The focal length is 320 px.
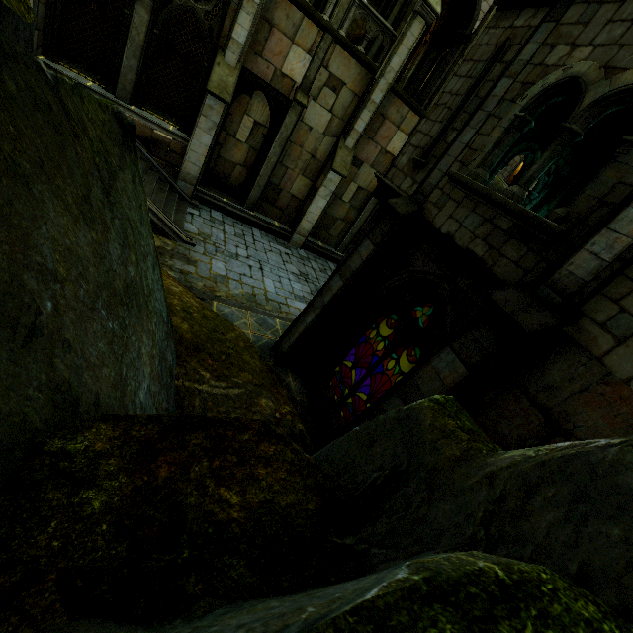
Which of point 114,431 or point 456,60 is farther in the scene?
point 456,60

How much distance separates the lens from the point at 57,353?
1610 millimetres

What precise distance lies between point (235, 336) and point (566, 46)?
8516 millimetres

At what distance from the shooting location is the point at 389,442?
6.65ft

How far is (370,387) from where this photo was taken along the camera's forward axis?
1059 centimetres

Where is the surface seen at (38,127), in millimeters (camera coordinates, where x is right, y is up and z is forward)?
(-1438, 978, 1635)

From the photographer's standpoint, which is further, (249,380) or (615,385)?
(249,380)

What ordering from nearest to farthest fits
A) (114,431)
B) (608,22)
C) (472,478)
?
1. (472,478)
2. (114,431)
3. (608,22)

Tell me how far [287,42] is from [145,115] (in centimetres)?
641

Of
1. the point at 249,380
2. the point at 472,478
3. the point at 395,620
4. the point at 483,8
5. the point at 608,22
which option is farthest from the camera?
the point at 483,8

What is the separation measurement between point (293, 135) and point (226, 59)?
3878 millimetres

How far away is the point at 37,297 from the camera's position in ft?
4.91

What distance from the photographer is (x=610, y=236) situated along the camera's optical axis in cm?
373

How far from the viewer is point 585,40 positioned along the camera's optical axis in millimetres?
4766

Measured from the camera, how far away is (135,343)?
2.76 metres

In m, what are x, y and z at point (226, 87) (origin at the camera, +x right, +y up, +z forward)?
(-3.52, 8.91, 12.32)

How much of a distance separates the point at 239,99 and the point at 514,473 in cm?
1626

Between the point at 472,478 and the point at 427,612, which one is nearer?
the point at 427,612

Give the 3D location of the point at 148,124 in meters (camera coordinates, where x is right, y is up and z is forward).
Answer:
(-6.69, 7.67, 12.62)

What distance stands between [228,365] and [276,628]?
6930 mm

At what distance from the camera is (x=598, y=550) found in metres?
0.96

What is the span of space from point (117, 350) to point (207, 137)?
13748 mm

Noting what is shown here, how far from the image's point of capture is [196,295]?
951 centimetres
